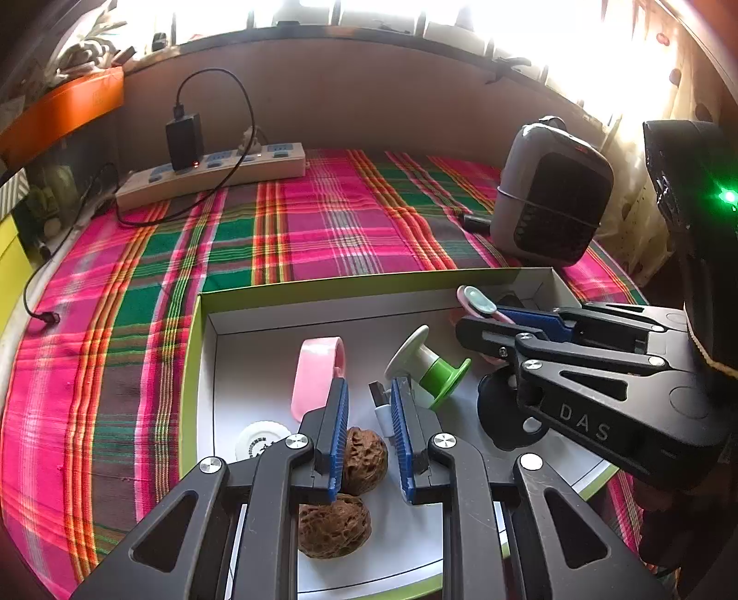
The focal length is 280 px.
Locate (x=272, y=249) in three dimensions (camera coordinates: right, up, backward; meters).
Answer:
(-0.075, 0.050, -0.209)

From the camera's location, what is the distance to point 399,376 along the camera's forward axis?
119mm

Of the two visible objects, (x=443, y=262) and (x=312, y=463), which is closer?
(x=312, y=463)

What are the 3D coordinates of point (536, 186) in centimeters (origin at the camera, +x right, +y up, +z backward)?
(13.9, 10.5, -18.8)

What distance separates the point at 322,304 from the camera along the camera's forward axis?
15.6 centimetres

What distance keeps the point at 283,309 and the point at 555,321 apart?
14.7 centimetres

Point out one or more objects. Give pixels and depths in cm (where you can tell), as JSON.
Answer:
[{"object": "white round cap", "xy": [261, 440]}, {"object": "green-and-white spool", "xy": [426, 364], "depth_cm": 12.6}]

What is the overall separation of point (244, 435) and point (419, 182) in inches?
13.75

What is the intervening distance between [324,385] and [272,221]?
0.177 m

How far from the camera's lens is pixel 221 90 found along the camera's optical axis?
0.297 metres

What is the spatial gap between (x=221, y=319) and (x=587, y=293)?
0.326m

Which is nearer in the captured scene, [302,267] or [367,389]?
[367,389]

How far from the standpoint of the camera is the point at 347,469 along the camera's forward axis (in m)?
0.097

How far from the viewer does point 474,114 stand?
1.318 feet

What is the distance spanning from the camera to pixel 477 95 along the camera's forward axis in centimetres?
37.3

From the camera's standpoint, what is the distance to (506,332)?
5.02 inches

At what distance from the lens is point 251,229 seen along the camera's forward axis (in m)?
0.226

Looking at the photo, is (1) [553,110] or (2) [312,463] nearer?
(2) [312,463]
